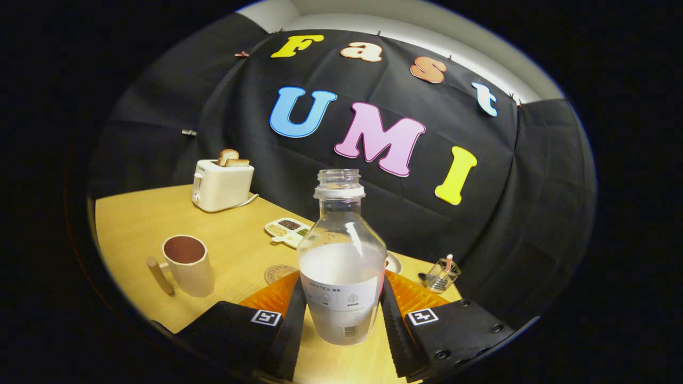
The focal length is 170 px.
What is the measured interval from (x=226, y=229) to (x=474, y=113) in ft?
3.947

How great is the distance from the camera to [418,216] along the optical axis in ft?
2.413

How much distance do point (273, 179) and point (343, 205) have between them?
2.544 ft

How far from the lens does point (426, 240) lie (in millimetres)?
750

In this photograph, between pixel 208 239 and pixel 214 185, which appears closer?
pixel 208 239

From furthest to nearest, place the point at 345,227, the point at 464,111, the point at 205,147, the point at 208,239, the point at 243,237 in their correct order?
the point at 205,147 → the point at 464,111 → the point at 243,237 → the point at 208,239 → the point at 345,227

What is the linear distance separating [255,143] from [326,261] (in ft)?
2.923

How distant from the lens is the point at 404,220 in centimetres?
74.6

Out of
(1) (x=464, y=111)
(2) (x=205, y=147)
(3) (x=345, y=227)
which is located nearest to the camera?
(3) (x=345, y=227)

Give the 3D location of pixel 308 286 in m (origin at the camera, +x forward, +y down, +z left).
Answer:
(0.099, 0.066, 0.025)

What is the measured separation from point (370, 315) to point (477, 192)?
0.858 m

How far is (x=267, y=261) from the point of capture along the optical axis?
1.104 feet

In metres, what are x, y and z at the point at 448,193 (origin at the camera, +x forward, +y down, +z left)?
(0.702, -0.027, -0.467)

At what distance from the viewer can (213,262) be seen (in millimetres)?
266

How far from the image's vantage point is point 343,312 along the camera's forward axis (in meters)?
0.094

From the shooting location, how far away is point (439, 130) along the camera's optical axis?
0.663m

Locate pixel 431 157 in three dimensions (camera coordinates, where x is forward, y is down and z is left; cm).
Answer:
(68.8, -21.0, -37.9)

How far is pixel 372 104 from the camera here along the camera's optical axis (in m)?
0.680

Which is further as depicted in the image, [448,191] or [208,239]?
[448,191]

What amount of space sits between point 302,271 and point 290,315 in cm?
3.6

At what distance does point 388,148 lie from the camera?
0.704 m

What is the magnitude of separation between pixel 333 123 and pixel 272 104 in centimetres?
37.1

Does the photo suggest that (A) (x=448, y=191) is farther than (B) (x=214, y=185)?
Yes
